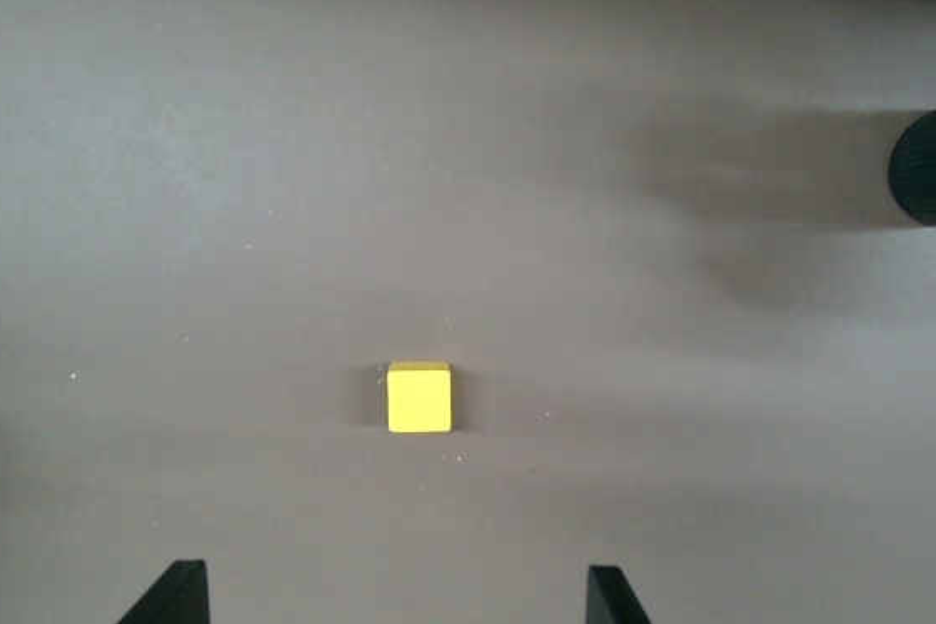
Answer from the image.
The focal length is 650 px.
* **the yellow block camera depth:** 51.0 cm.
